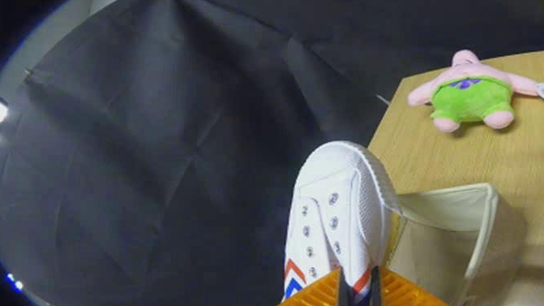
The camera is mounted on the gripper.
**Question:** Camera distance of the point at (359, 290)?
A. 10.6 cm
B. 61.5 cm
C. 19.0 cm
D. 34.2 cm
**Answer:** A

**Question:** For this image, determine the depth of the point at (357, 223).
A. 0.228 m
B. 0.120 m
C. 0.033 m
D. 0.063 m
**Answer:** B

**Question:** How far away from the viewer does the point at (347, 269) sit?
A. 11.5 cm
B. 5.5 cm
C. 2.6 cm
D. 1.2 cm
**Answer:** A

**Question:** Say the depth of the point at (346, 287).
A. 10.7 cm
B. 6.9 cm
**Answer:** A

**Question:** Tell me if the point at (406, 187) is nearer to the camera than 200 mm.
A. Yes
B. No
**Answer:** B

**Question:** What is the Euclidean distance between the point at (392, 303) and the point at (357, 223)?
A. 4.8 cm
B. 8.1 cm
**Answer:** A

